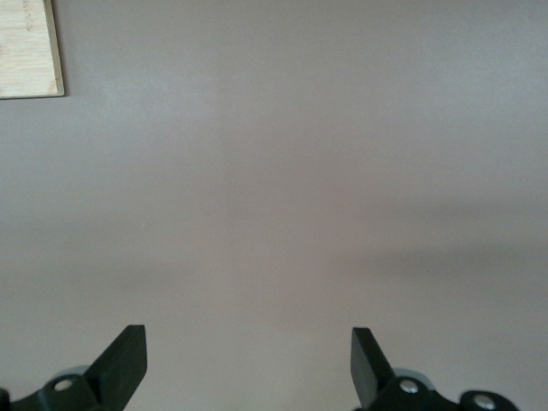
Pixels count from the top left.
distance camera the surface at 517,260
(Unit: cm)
53.4 cm
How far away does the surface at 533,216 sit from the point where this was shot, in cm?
51.9 cm
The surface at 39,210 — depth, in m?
0.572 m
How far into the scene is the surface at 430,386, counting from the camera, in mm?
584 mm
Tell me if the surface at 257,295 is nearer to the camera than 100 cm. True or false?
true
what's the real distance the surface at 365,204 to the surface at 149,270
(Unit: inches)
14.4 in
